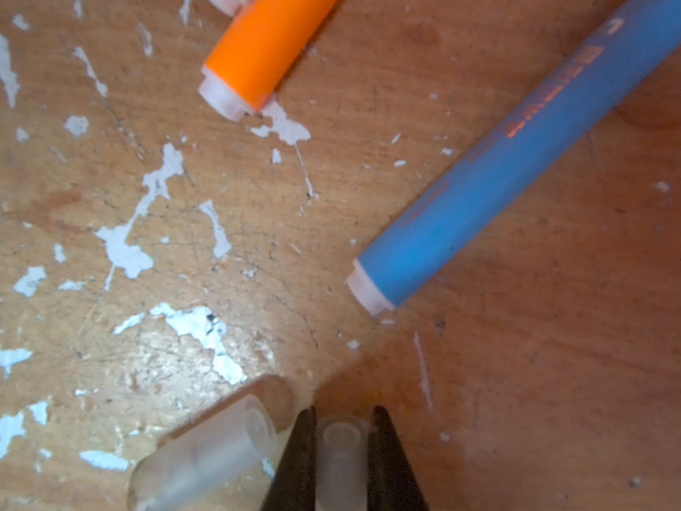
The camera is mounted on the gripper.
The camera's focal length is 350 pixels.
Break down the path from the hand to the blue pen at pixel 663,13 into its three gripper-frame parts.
Shift 0.071 m to the right, 0.091 m up and 0.025 m forward.
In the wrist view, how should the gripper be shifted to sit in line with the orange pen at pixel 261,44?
The offset is 0.017 m to the left and 0.086 m up.
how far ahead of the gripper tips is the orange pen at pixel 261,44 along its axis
It's 0.029 m.
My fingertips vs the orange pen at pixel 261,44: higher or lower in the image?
In the image, the fingertips appear lower than the orange pen at pixel 261,44.
